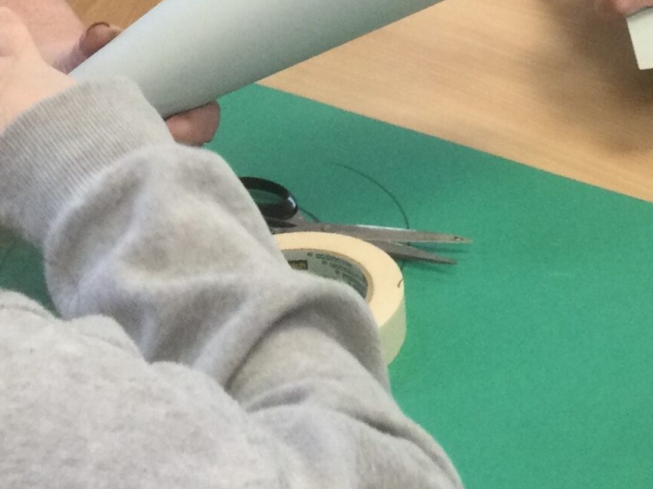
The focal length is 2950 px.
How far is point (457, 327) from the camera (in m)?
1.353
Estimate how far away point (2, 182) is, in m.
1.150
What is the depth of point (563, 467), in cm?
125.9
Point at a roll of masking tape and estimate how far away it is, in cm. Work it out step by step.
Position in the image: (354, 275)
Endpoints: (279, 232), (403, 319)
Span in pixels = sqrt((403 - 279)**2 + (319 - 232)**2) = 151 px
Actual span ~ 6.9 cm
Distance = focal length * actual span / span in pixels = 2950 * 6.9 / 151 = 134.8 cm
